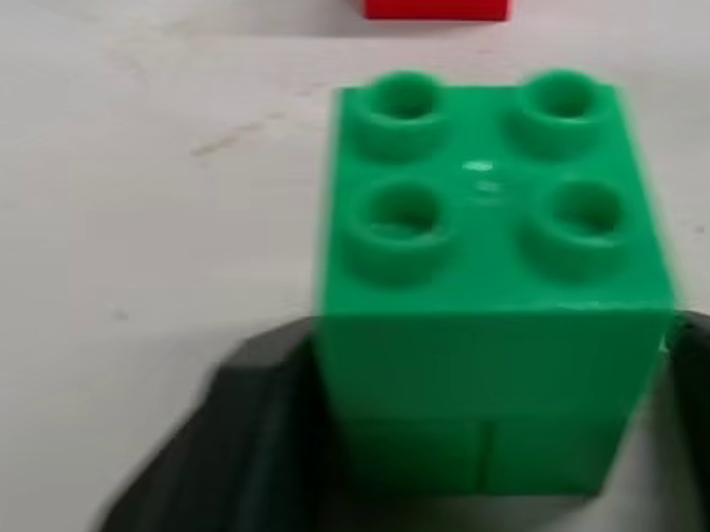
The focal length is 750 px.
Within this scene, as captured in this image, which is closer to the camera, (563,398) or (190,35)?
(563,398)

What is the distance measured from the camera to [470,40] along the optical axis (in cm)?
14.6

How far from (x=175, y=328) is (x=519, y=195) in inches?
1.96

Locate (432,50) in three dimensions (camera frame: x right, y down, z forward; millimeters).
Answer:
(15, -41, 143)

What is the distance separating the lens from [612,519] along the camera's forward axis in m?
0.079

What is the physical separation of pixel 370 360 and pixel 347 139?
27 millimetres

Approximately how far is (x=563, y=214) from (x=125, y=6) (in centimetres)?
12.1

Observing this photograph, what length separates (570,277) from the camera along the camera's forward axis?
61 millimetres

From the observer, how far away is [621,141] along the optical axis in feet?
0.268

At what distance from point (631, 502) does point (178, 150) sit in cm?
9.0

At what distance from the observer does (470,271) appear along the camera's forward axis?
0.219ft

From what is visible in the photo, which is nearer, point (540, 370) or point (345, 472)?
point (540, 370)

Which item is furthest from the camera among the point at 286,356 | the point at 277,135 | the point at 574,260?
the point at 277,135

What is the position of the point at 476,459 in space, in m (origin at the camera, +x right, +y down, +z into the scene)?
(0.013, 0.021, 0.078)

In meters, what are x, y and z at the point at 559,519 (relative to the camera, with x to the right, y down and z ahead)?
(0.023, 0.028, 0.080)

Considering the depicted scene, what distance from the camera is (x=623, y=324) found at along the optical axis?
0.060 metres

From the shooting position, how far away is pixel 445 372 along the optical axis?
0.066 metres

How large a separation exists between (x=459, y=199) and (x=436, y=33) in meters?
0.081

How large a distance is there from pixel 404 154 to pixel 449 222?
0.042 ft

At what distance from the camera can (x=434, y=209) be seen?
74mm

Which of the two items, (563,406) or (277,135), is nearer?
(563,406)

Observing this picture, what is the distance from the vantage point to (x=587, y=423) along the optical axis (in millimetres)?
69

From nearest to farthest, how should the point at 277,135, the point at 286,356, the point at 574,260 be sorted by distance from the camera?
the point at 574,260 → the point at 286,356 → the point at 277,135
